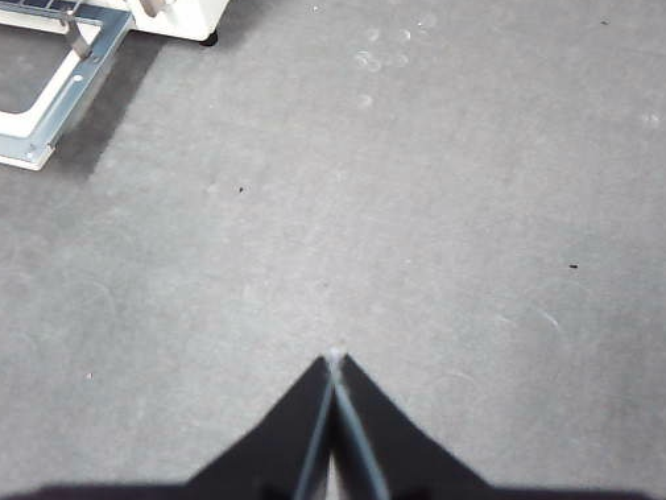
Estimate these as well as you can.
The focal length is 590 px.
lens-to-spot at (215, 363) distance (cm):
39.1
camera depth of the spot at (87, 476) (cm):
36.2
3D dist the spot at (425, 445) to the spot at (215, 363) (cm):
31.8
